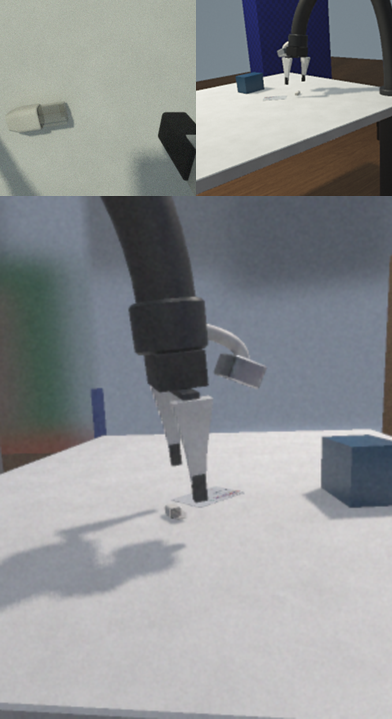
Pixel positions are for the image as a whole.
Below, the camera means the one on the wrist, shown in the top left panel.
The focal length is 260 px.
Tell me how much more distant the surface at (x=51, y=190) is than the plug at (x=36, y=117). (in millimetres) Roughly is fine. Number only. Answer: 31
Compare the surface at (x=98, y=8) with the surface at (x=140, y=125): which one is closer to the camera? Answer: surface at (x=98, y=8)
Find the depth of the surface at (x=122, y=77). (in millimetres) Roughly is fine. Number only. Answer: 148
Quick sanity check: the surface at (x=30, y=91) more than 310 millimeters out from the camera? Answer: no
